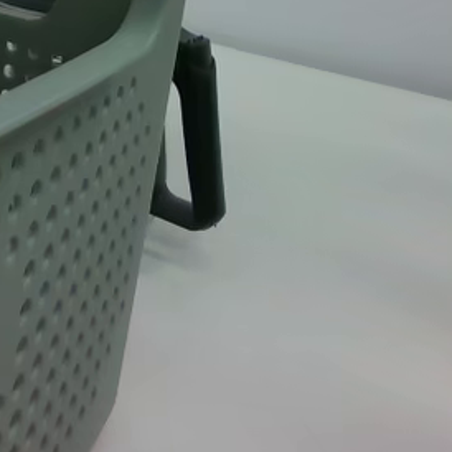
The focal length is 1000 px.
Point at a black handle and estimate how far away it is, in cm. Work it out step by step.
Position in the image: (198, 132)
Edge pixels: (185, 227), (212, 55)
Size in pixels = sqrt((212 - 185)^2 + (227 - 55)^2) = 174 px
Physical size ≈ 8.4 cm
Distance = focal length * physical size / size in pixels = 1000 * 8.4 / 174 = 48.3 cm
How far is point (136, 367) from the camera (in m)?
0.400
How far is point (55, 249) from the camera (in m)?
0.246
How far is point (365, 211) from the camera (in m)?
0.569
